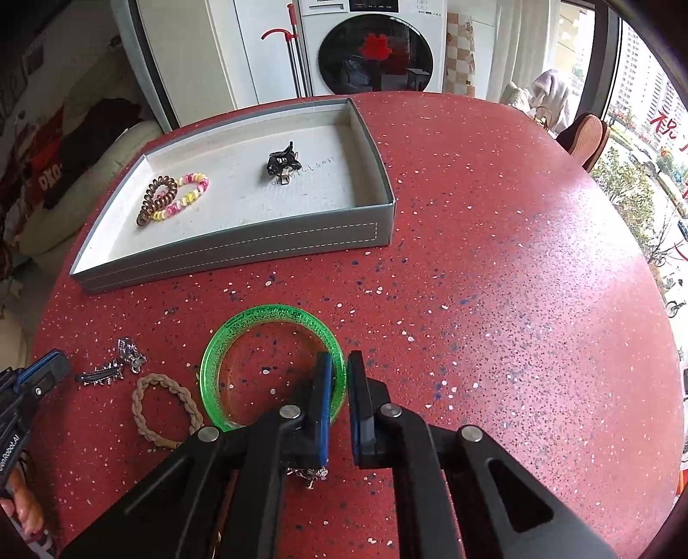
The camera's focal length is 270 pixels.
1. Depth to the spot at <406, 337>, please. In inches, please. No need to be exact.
About 6 inches.
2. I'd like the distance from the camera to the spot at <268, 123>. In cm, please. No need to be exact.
About 26 centimetres.
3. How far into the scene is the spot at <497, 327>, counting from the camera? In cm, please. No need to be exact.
About 14 centimetres.
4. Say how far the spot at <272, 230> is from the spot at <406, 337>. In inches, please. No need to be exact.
About 4 inches.
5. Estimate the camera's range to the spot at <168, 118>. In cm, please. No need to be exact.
About 72 centimetres.
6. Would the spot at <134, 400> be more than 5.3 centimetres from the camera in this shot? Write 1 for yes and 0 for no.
1
